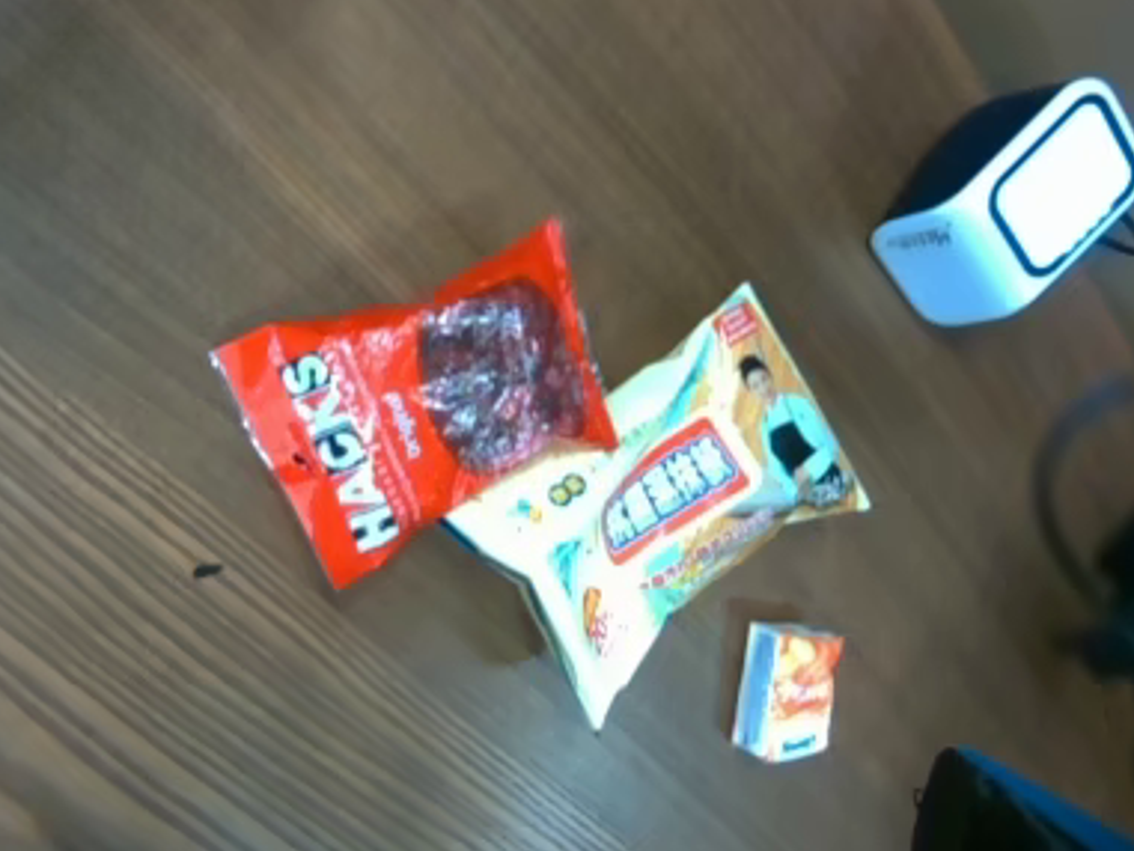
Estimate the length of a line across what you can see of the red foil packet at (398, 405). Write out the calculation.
Actual size ~ 15.6 cm
Endpoints: (272, 471), (579, 313)
Apparent size = sqrt((579 - 272)**2 + (471 - 313)**2) = 345 px
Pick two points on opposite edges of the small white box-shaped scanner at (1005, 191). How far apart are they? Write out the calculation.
Actual size ~ 10.1 cm
Endpoints: (949, 132), (1070, 259)
Apparent size = sqrt((1070 - 949)**2 + (259 - 132)**2) = 175 px
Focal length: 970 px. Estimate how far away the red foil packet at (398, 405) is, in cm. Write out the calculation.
Depth = focal length * actual size / apparent size = 970 * 15.6 / 345 = 43.9 cm
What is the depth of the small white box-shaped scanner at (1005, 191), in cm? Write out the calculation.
Depth = focal length * actual size / apparent size = 970 * 10.1 / 175 = 56.0 cm
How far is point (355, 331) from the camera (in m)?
0.41
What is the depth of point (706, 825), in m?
0.55
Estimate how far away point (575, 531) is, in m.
0.45
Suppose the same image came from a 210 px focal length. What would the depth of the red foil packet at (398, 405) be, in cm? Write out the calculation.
Depth = focal length * actual size / apparent size = 210 * 15.6 / 345 = 9.5 cm
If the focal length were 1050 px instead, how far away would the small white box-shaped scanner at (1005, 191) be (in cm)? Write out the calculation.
Depth = focal length * actual size / apparent size = 1050 * 10.1 / 175 = 60.6 cm
